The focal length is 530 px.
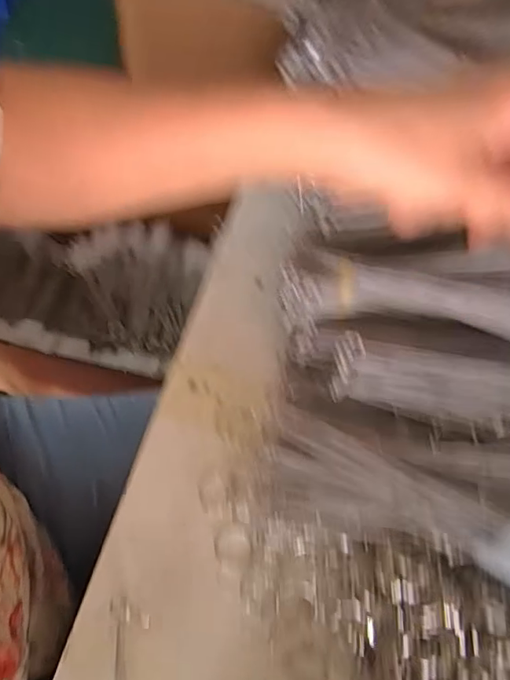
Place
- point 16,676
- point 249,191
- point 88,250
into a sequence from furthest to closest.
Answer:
point 88,250, point 249,191, point 16,676

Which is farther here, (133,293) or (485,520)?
(133,293)

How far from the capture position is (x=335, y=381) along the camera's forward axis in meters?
0.35

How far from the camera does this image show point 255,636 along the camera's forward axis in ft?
1.01

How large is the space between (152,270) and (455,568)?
0.69m

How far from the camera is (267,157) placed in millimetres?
276

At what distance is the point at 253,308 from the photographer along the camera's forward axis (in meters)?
0.41

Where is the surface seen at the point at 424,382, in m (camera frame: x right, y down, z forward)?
(0.096, 0.032, 0.342)

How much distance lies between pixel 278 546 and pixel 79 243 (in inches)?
28.08

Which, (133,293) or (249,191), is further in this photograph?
(133,293)

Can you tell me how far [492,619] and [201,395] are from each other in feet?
0.70

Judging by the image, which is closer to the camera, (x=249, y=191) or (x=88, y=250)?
(x=249, y=191)

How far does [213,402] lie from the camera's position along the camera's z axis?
36.5 centimetres

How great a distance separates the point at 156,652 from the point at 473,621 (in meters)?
0.18

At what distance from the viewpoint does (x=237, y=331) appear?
394mm

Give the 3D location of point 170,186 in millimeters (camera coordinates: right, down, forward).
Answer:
(-51, -78, 296)

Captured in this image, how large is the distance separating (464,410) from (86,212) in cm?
25.4

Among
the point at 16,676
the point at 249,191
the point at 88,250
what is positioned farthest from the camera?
the point at 88,250

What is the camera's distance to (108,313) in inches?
33.00

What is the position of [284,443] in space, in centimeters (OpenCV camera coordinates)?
(1.3, 7.0, 33.4)

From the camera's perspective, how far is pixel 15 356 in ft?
2.09

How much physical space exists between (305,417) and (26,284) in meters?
0.69

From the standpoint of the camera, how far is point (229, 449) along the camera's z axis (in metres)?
0.35
